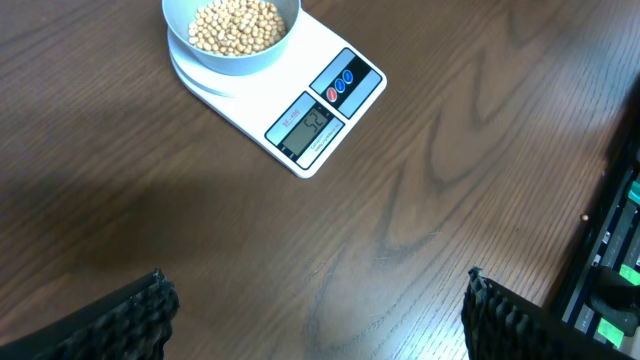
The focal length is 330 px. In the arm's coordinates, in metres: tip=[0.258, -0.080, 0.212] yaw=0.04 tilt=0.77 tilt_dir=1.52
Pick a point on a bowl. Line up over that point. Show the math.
Bowl: pixel (225, 66)
Going straight down, the gripper lands at: (298, 287)
Offset right in the image: about -0.074 m
Offset up in the image: about 0.186 m
Image right, in the arm's axes = (cos(yaw), sin(yaw)) = (cos(0.04), sin(0.04)) = (0.999, 0.040)
Image up, in the arm's axes = (-sin(yaw), cos(yaw)) = (-0.040, 0.999)
Move = offset right * image right + offset up * image up = -0.074 * (0.999, 0.040) + 0.186 * (-0.040, 0.999) = (-0.081, 0.183) m
New position = tip + move = (0.258, -0.080) + (-0.081, 0.183) = (0.177, 0.103) m
Length of the move = sqrt((-0.081)^2 + 0.183^2) = 0.200 m
Already lined up (within 0.02 m)? 0.200 >= 0.02, so no
